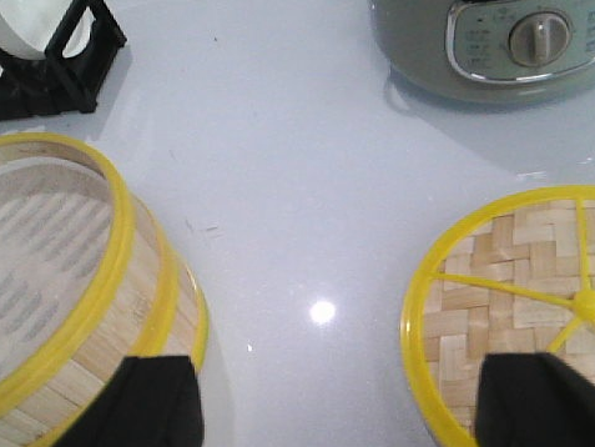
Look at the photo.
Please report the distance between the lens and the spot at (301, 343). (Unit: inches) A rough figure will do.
About 17 in from the camera.

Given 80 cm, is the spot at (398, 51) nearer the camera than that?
yep

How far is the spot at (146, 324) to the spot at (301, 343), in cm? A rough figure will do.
~11 cm

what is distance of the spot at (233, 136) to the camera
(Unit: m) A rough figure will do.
That's 0.58 m.

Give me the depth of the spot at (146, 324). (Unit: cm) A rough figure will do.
The spot at (146, 324) sits about 38 cm away.

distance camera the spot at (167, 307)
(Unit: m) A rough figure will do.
Maybe 0.40 m.

